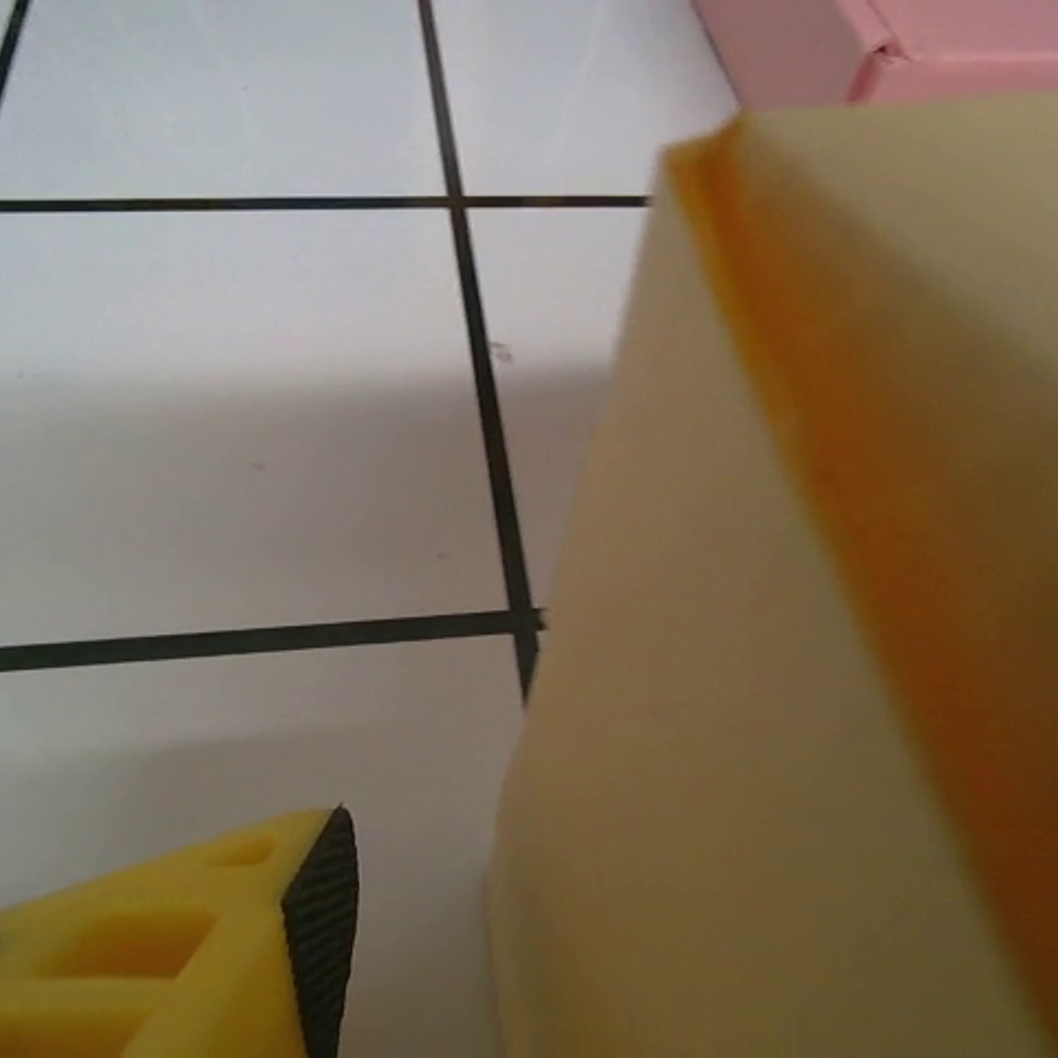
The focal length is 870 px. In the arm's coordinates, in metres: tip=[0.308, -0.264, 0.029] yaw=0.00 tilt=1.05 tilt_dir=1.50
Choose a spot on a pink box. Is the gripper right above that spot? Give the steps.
Pink box: pixel (794, 54)
Going straight down, the gripper lands at: (495, 882)
Gap right in the image ≈ 0.062 m
Gap up in the image ≈ 0.167 m
Image right, in the arm's axes = (cos(yaw), sin(yaw)) = (cos(0.00), sin(0.00)) = (1.000, 0.000)
Image up, in the arm's axes = (-sin(yaw), cos(yaw)) = (0.000, 1.000)
Move = gap right × image right + gap up × image up = 0.062 × (1.000, 0.000) + 0.167 × (0.000, 1.000) = (0.062, 0.167) m
Target = tip + move = (0.308, -0.264) + (0.062, 0.167) = (0.370, -0.097) m
Length of the move = √(0.062² + 0.167²) = 0.178 m
Lined up (within 0.02 m)? 0.178 ≥ 0.02, so no
